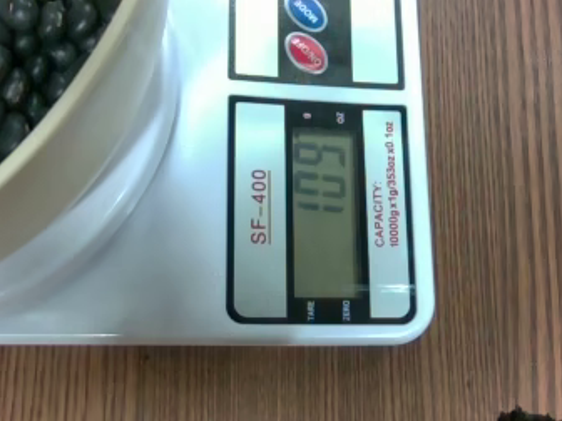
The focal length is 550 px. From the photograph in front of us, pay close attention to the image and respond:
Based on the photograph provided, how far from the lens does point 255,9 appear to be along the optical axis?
0.17 meters

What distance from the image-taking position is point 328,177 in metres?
0.17

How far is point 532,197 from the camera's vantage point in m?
0.19

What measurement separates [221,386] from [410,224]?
0.08 metres

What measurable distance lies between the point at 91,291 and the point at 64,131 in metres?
0.08

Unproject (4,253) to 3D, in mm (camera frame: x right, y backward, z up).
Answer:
(-48, -91, -7)

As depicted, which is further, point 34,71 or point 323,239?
point 323,239

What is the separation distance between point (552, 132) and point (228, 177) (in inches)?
4.56

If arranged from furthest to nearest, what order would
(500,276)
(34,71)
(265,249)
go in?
1. (500,276)
2. (265,249)
3. (34,71)

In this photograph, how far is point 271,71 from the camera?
0.557ft

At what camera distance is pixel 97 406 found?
0.536 feet

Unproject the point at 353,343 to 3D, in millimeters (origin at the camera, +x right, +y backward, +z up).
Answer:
(21, -156, -39)

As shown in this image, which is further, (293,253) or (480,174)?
(480,174)

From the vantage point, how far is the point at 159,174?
158 millimetres

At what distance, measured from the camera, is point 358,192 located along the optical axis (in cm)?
16.5

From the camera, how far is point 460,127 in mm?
191

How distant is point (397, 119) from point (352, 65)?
0.072 ft

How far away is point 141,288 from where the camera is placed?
15.0cm

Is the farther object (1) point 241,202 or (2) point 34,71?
(1) point 241,202

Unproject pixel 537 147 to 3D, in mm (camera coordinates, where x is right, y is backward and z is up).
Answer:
(88, -191, 21)

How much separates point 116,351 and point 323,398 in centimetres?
6.7

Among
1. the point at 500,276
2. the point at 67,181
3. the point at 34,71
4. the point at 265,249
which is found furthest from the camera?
the point at 500,276

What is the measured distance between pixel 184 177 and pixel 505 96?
11.7 cm
